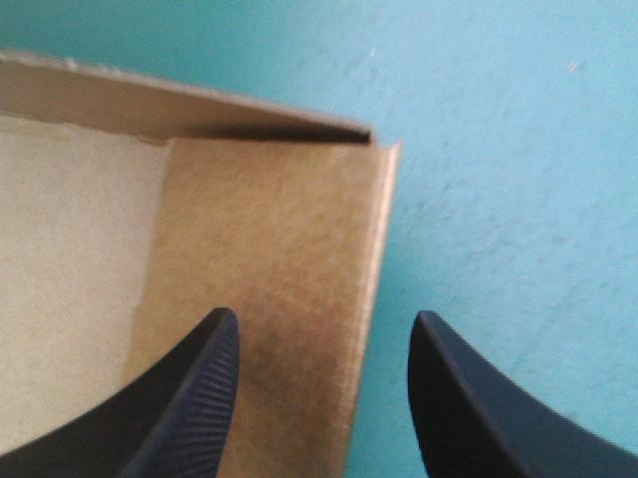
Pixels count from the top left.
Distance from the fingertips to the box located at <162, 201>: 123 mm.
